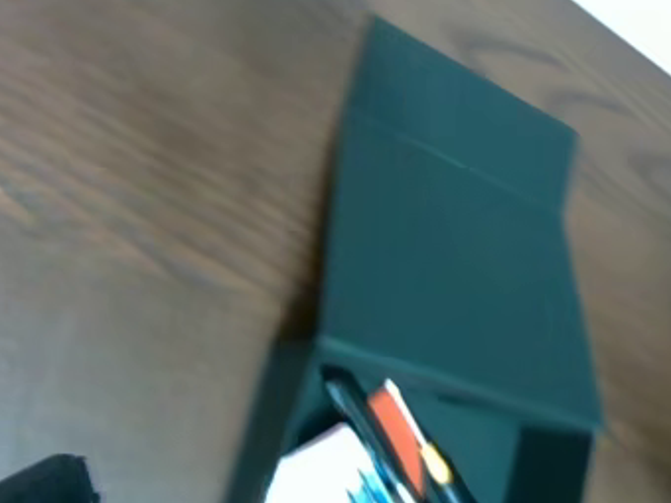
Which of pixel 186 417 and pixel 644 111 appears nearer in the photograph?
pixel 186 417

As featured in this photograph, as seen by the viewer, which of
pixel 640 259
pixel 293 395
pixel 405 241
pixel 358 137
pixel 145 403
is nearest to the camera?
pixel 293 395

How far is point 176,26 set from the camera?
1.315ft

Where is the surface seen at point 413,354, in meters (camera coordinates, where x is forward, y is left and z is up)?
(0.341, -0.043, -0.055)

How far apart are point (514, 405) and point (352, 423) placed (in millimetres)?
98

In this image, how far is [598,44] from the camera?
1.785ft

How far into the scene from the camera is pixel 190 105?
39.7cm

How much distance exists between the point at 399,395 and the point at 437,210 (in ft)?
0.410

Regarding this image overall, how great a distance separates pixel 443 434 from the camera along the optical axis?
426mm

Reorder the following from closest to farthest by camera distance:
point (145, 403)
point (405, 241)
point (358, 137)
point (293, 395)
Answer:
point (293, 395), point (145, 403), point (405, 241), point (358, 137)

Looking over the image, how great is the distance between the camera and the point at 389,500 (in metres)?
0.374

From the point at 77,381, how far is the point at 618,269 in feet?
1.352

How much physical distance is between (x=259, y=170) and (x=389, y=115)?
0.340 feet

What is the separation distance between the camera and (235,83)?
410 millimetres

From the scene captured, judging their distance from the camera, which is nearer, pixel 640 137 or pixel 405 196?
pixel 405 196

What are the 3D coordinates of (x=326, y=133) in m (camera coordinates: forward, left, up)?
(0.429, 0.004, 0.078)

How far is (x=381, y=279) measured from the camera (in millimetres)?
362

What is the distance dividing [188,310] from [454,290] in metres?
0.157

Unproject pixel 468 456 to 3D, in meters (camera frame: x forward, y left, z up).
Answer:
(0.431, -0.092, -0.142)

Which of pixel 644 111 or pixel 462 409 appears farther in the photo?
pixel 644 111

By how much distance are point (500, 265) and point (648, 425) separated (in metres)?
0.220

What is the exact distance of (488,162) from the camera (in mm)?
475

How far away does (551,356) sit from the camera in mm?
394
